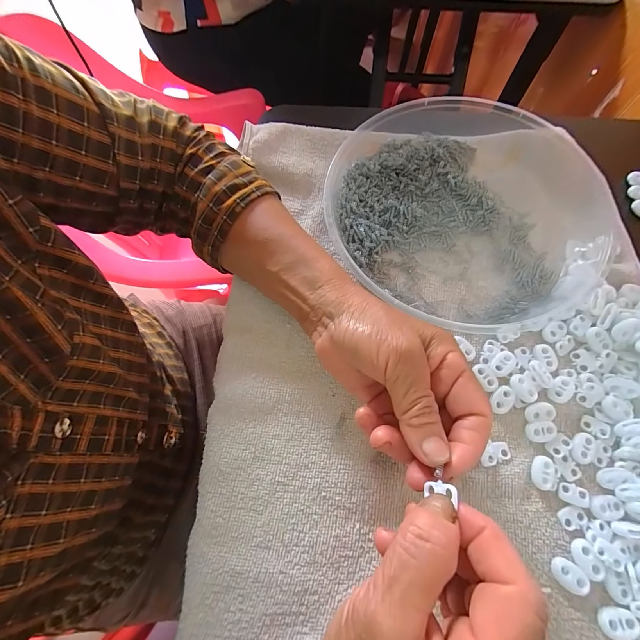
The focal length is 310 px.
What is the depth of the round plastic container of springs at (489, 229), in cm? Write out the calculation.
Edge pixels: (324, 214), (617, 214)
Real span ≈ 26.3 cm
Apparent span = 617 - 324 = 293 px
Distance from the camera = focal length × real span / apparent span = 310 × 26.3 / 293 = 27.8 cm
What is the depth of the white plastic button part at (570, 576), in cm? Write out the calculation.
Edge pixels: (552, 558), (587, 594)
Real span ≈ 3.2 cm
Apparent span = √((587 - 552)² + (594 - 558)²) = 50 px
Distance from the camera = focal length × real span / apparent span = 310 × 3.2 / 50 = 19.8 cm
